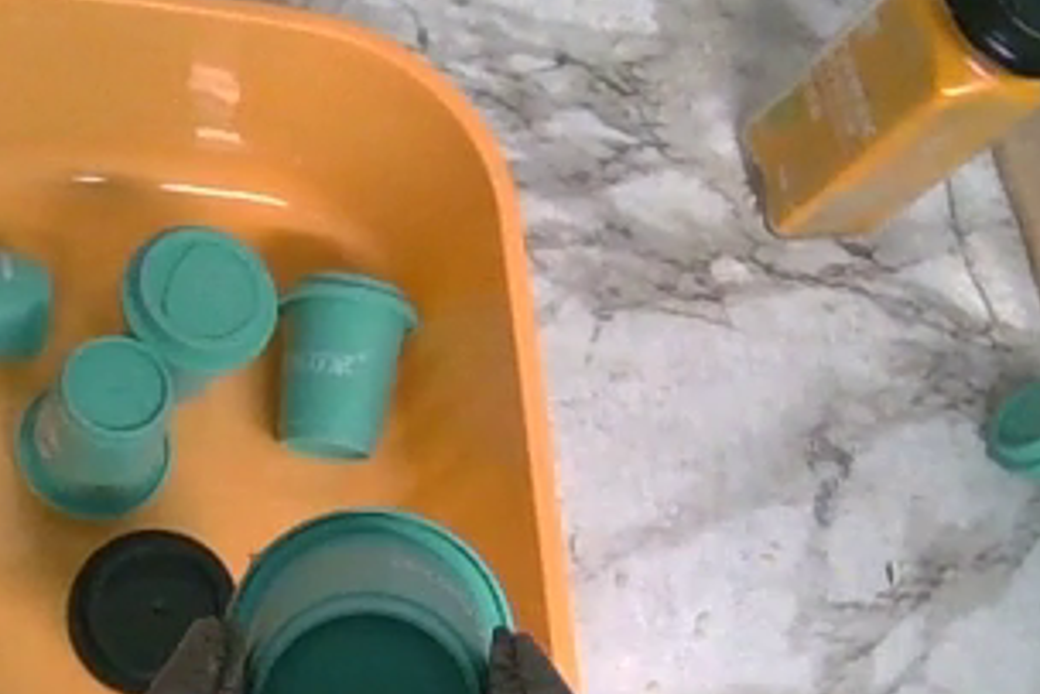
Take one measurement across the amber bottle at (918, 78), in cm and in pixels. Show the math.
Real size ≈ 5.2 cm
Edges: (866, 16), (980, 152)
Apparent size = √((980 − 866)² + (152 − 16)²) = 177 px
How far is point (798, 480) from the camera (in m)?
0.401
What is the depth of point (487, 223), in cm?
31.5
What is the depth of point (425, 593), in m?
0.139
